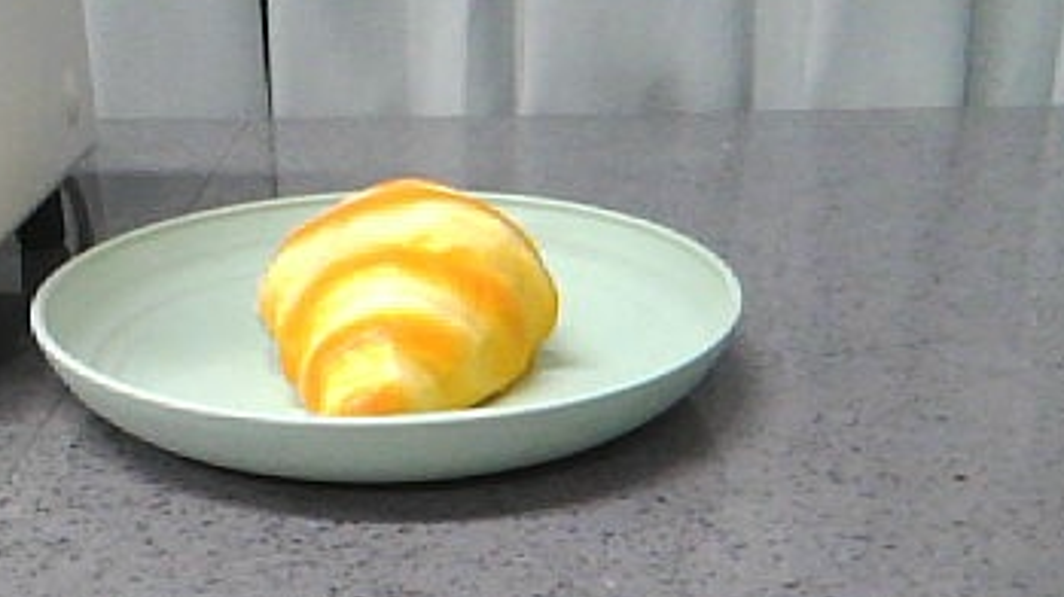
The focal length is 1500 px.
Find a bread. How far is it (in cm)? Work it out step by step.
Pixel: (407, 300)
Opposite edges: (284, 365), (532, 241)
Span in pixels = sqrt((532 - 284)^2 + (365 - 241)^2) = 277 px
Real span: about 7.6 cm
Distance from the camera = focal length * real span / span in pixels = 1500 * 7.6 / 277 = 41.2 cm
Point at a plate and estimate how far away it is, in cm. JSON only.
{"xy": [147, 327], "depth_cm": 45.2}
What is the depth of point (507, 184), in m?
0.629
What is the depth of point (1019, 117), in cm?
71.6
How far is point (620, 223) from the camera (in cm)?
47.7
